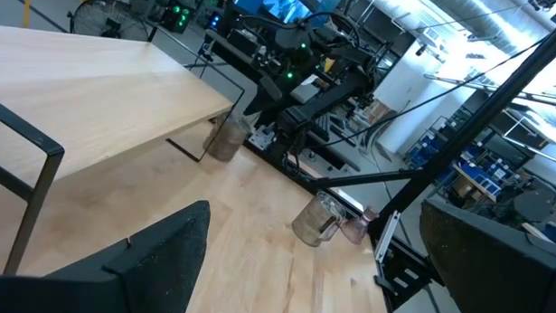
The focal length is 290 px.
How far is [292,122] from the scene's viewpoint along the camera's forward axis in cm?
78.7

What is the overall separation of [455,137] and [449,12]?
4171 millimetres

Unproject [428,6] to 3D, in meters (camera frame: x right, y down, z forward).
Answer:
(2.275, -2.255, 4.332)

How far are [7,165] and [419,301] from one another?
114.33 inches

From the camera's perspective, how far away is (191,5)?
4.550 metres

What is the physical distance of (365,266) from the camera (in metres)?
0.678

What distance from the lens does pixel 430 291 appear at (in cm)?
270.6

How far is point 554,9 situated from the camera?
133.07 inches

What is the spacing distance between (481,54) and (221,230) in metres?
5.311

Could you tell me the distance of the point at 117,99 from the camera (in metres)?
0.330

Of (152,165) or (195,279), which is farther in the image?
(152,165)

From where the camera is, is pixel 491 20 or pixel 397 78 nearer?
pixel 491 20

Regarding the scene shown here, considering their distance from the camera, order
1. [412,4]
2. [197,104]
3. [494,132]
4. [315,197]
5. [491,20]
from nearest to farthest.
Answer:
[197,104] < [315,197] < [491,20] < [412,4] < [494,132]

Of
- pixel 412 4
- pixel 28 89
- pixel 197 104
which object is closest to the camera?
pixel 28 89

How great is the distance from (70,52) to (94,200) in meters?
0.185

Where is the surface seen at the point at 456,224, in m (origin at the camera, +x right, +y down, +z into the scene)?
(0.052, 0.020, 0.083)

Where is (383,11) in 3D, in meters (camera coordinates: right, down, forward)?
(1.647, -2.259, 4.501)

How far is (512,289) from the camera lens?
0.065 m

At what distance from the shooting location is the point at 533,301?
0.198ft

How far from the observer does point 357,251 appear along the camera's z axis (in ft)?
2.336

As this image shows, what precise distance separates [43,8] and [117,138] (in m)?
3.473

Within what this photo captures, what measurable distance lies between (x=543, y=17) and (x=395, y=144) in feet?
7.749

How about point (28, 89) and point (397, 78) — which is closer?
point (28, 89)
